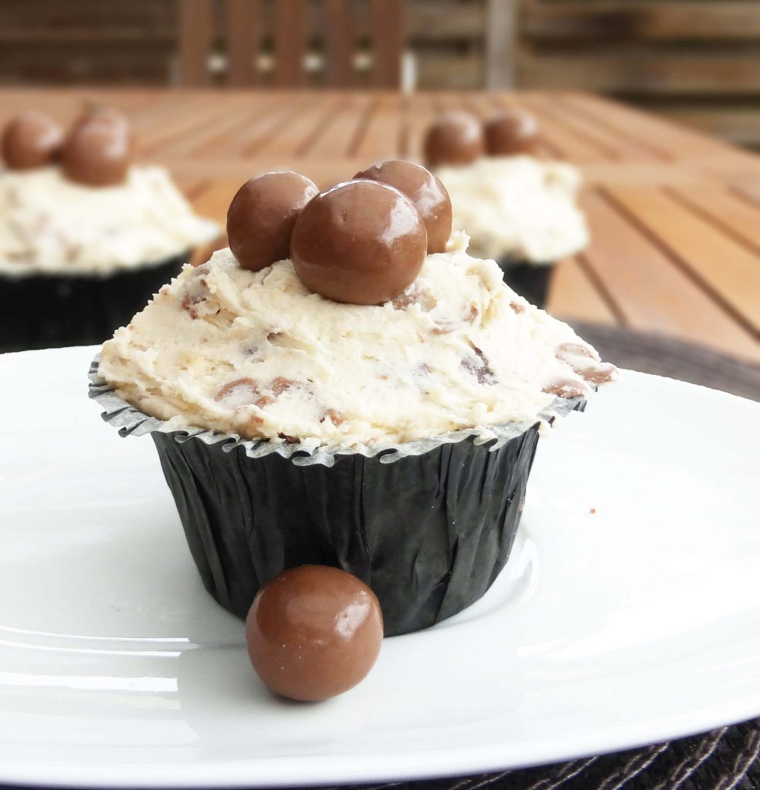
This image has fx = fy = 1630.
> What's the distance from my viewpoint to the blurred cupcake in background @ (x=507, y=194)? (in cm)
37.7 cm.
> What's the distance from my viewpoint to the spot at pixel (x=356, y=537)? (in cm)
22.9 cm.
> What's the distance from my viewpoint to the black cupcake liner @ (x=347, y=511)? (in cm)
22.6 cm.
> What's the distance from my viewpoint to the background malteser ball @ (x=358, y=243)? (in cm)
21.7 cm.
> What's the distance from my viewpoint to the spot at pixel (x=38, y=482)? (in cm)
26.1 cm.
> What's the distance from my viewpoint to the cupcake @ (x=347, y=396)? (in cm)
21.9 cm.
